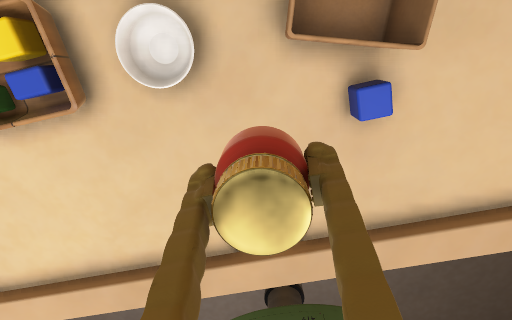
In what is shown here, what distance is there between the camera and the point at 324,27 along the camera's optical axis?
409mm

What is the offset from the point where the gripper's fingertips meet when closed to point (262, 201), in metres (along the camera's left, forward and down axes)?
(0.002, -0.056, 0.009)

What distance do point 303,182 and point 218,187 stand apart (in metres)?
0.037

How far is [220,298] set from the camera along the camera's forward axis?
183.7cm

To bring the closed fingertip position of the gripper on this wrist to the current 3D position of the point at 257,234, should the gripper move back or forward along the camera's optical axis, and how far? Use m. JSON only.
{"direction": "back", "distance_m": 0.051}

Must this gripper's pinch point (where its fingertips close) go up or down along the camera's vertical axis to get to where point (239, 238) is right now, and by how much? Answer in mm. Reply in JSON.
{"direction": "down", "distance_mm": 27}

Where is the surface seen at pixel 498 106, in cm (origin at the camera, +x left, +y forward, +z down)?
(-39.0, 44.7, -8.6)

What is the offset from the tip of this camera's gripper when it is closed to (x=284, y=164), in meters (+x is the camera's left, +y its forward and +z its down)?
(-0.008, -0.051, -0.006)

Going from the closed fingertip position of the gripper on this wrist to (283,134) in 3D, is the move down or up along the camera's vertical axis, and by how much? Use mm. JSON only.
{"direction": "up", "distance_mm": 22}

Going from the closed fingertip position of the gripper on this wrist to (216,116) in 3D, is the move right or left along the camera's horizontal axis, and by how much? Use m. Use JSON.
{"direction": "left", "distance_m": 0.071}

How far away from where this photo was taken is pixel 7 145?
1.609ft

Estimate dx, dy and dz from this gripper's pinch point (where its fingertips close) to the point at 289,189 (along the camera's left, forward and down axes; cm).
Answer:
(-0.9, -5.8, 0.4)

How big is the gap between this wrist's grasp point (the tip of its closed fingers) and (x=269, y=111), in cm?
29.9

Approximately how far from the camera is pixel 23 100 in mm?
454

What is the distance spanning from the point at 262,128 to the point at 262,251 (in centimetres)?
6.7

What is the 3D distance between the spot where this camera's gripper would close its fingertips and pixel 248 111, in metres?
0.300

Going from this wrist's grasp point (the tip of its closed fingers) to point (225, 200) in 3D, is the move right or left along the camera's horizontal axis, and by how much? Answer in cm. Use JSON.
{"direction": "left", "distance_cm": 1.8}

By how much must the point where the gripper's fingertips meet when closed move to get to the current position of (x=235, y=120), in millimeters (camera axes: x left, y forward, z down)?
(39, 292, -74)

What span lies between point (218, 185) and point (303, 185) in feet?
0.120

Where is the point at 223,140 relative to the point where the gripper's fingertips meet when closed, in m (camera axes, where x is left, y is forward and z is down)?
(0.061, 0.305, -0.042)
